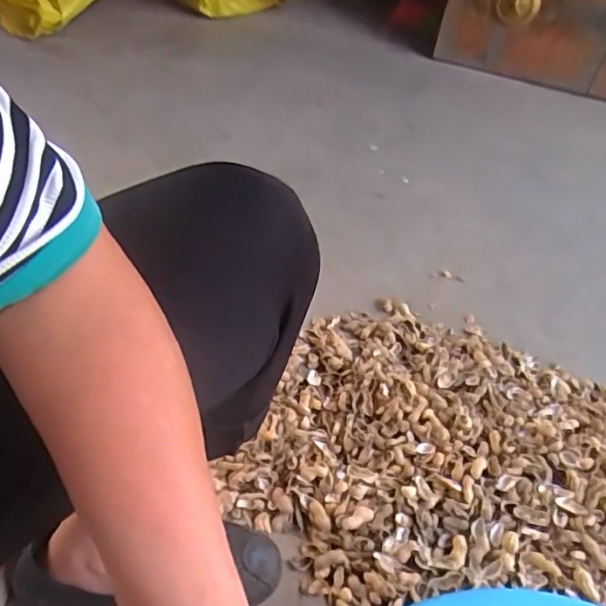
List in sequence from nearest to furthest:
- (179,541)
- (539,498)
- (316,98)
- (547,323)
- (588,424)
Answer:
(179,541) → (539,498) → (588,424) → (547,323) → (316,98)

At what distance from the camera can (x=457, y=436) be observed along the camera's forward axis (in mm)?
682

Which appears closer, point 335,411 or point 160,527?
point 160,527

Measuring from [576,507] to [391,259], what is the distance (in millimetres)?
496

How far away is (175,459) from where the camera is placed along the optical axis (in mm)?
244

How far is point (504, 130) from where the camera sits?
135.2cm

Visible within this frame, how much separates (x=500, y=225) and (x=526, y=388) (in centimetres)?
40.6

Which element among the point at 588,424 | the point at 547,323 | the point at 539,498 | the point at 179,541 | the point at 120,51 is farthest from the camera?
the point at 120,51

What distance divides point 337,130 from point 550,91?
643 millimetres

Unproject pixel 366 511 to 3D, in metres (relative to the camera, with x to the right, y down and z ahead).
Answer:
(0.071, 0.232, 0.617)

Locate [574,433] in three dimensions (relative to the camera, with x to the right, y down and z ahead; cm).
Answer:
(33.8, 16.3, 69.5)

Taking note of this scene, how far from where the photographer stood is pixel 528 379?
0.775m

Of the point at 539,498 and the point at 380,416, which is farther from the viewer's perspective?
the point at 380,416

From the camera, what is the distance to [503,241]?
102.2 centimetres

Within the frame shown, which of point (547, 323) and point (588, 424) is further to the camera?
point (547, 323)

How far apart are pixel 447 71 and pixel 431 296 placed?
35.31 inches

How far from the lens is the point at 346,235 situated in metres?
1.007

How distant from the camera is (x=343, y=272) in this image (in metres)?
0.944

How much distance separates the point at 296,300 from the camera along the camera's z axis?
34.6cm

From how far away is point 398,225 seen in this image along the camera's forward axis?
1.077 m

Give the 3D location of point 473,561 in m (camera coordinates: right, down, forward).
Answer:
(0.180, 0.273, 0.585)

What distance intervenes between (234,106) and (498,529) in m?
1.135

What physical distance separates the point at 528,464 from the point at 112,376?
561 millimetres
